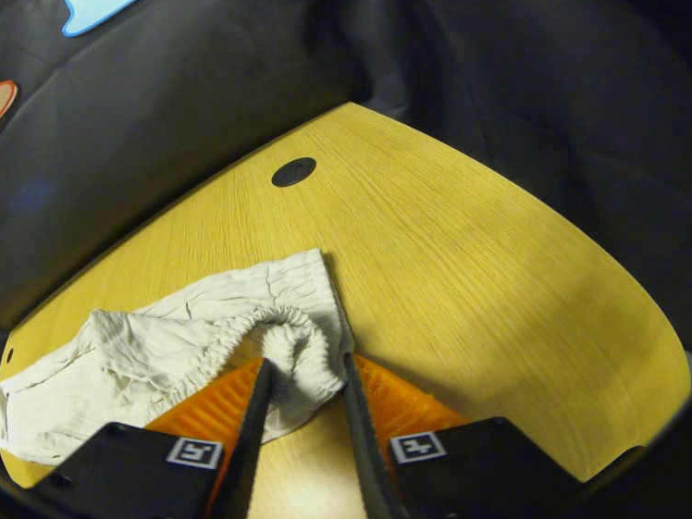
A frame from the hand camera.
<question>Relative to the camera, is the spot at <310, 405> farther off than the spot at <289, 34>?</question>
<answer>no</answer>
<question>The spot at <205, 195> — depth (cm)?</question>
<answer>around 36.4 cm</answer>
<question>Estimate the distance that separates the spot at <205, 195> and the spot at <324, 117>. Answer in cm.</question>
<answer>around 21.9 cm</answer>
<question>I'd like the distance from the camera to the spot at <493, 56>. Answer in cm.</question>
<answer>around 34.6 cm</answer>
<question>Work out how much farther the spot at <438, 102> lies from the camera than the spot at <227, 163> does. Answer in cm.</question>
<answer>around 7.1 cm</answer>
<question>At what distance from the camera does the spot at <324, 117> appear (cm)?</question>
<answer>around 40.3 cm</answer>
